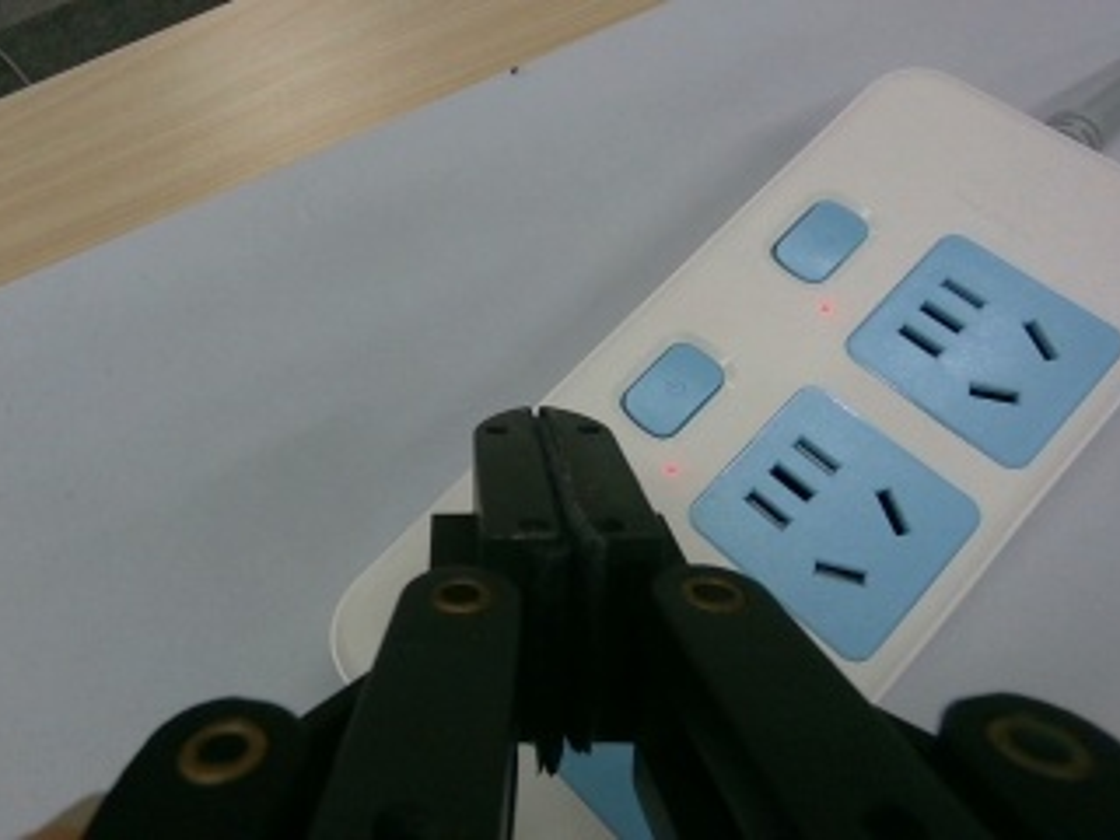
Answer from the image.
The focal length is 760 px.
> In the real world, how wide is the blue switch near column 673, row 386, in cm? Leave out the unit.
1.2
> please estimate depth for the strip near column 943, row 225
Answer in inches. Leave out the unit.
5.5
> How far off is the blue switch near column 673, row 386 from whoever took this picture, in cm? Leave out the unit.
13.3
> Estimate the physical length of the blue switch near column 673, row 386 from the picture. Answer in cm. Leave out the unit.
1.8
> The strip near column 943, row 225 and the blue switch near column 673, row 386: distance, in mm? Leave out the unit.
60
